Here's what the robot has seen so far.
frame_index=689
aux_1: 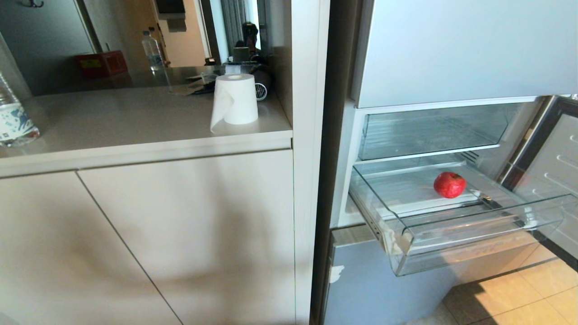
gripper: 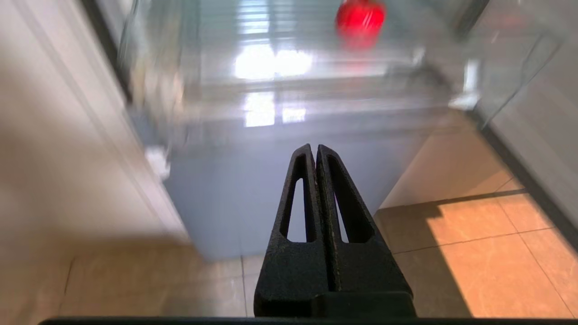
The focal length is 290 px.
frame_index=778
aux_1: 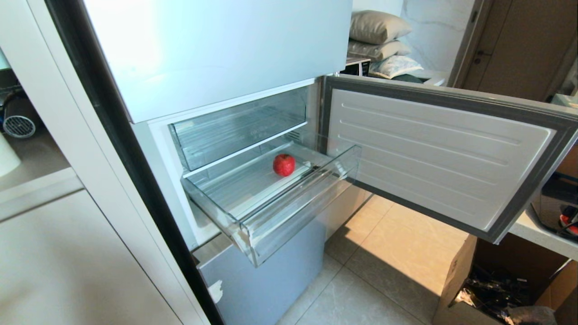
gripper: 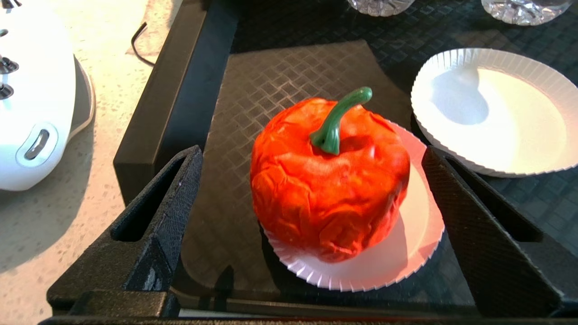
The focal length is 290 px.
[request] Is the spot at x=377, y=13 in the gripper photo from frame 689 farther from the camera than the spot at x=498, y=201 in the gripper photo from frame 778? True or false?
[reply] true
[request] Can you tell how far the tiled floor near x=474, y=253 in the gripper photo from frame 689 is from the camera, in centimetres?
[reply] 118.4 centimeters
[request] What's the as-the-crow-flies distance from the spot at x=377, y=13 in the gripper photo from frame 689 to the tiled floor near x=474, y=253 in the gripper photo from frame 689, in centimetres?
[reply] 113.9 centimeters
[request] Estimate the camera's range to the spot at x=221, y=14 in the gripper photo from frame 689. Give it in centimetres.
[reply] 48.3 centimeters
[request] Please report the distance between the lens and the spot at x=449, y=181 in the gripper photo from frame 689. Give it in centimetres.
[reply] 105.9 centimeters
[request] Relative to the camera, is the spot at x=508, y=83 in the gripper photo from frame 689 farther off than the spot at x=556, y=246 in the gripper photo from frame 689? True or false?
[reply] false
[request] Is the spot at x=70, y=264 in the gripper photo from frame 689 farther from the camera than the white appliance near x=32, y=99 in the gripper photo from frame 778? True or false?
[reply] true
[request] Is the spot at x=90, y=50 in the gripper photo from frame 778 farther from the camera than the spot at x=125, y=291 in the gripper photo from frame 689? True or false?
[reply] false
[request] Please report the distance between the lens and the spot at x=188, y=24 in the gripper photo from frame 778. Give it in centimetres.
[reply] 23.5 centimeters
